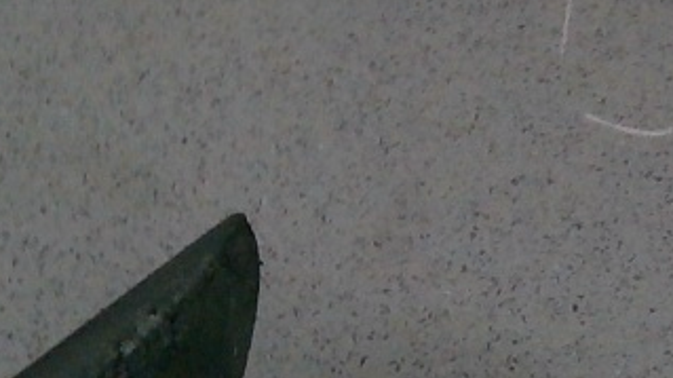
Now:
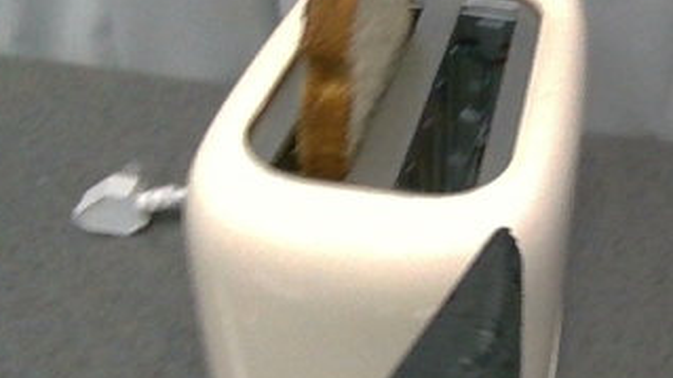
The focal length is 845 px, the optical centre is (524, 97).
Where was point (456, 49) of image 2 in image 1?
out of view
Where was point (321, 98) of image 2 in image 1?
out of view
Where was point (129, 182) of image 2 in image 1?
out of view
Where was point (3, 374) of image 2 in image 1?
out of view
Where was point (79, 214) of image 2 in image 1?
out of view
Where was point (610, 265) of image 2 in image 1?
out of view
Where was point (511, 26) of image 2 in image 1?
out of view
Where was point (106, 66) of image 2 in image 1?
out of view
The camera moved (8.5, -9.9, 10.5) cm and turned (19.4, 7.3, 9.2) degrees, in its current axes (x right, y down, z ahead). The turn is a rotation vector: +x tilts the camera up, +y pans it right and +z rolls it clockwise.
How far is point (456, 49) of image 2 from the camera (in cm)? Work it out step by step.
Match in image 1: out of view, so can't triangulate
Estimated depth ≈ 36.8 cm
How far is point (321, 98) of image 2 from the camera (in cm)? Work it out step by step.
Match in image 1: out of view, so can't triangulate
Estimated depth ≈ 26.8 cm
